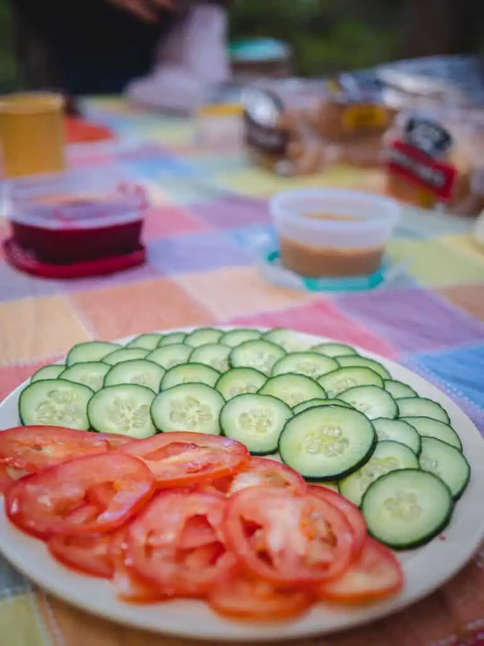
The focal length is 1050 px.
**Question:** What width must the gripper clear to close on the white plastic container @ (333, 230)? (in metres)
**Answer:** 0.093 meters

**Question:** open gripper how much for the cucumber slice @ (326, 441)? (in metres)
**Answer:** 0.053 meters

**Question:** Along its longest axis, how long is the plastic container @ (76, 216)? (in metres)
**Answer:** 0.110 meters

**Question:** What's the end-to-end length of the tomato slice @ (70, 493)? (in metres)
**Answer:** 0.076 meters

**Question:** Give the depth of the cucumber slice @ (326, 441) relative to the camera. (in metres)
**Answer:** 0.569 meters

